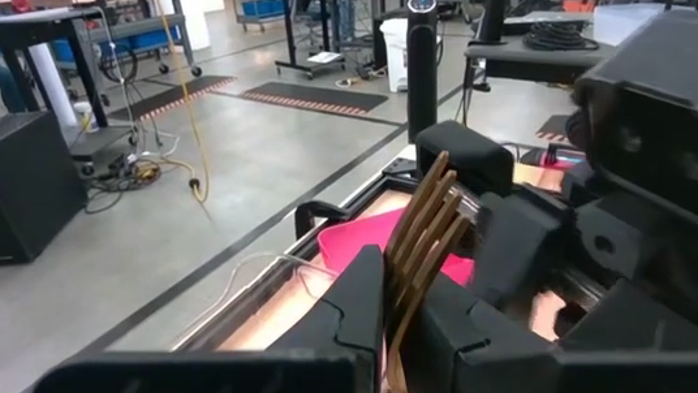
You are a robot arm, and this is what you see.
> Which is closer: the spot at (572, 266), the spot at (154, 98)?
the spot at (572, 266)
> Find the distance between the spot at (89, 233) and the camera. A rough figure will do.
around 2.2 m
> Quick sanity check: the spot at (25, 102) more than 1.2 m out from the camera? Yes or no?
yes
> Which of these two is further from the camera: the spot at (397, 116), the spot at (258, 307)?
the spot at (397, 116)
